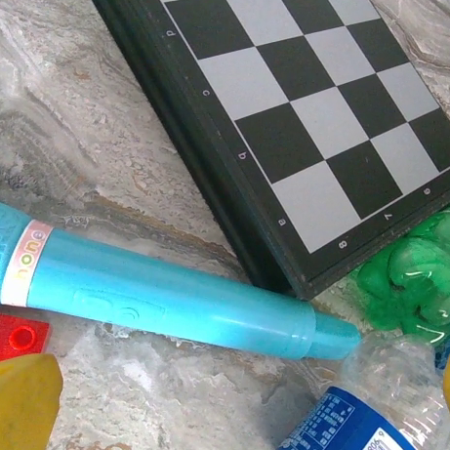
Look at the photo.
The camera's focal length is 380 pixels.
> If I put my fingers on the left side of the green bottle at [423, 287], from the camera's view, are they between the green bottle at [423, 287] and the matt printed label at [23, 261]?
yes
> Approaching the matt printed label at [23, 261] to sweep it over to the green bottle at [423, 287]: come at it from the right or left, in camera terms?
left
